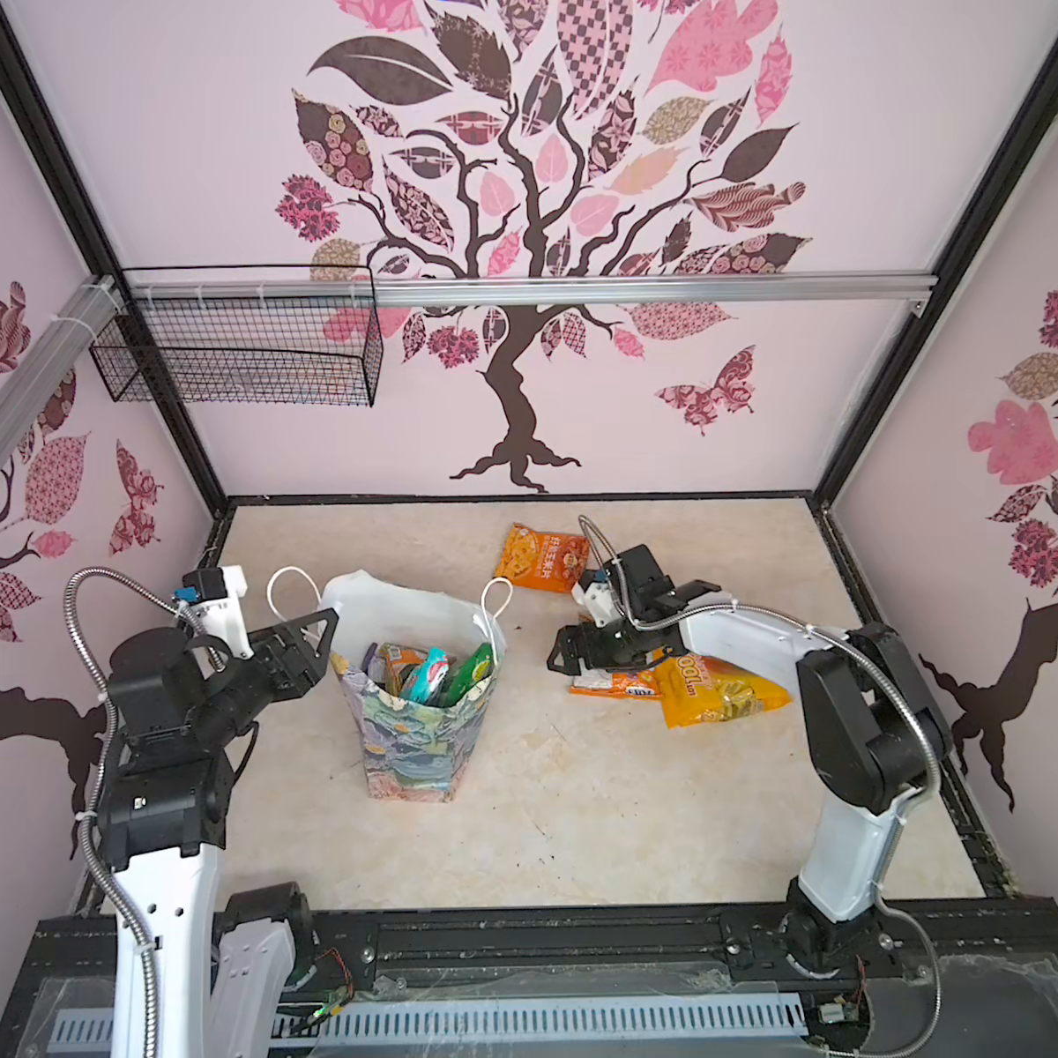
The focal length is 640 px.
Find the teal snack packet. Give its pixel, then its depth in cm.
(431, 682), 74.3 cm
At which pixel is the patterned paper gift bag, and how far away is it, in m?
(417, 677), 0.733 m
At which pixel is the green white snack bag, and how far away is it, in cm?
(479, 665), 77.3 cm
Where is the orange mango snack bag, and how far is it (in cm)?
(400, 660), 89.9 cm
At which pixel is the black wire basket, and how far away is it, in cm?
(208, 354), 122.6 cm
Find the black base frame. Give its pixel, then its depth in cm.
(985, 980), 74.0 cm
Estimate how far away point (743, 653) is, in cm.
62.6
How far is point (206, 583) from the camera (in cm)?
58.8
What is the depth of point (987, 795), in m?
0.892
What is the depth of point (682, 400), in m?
1.143
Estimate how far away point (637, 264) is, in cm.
94.1
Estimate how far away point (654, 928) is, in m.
0.786
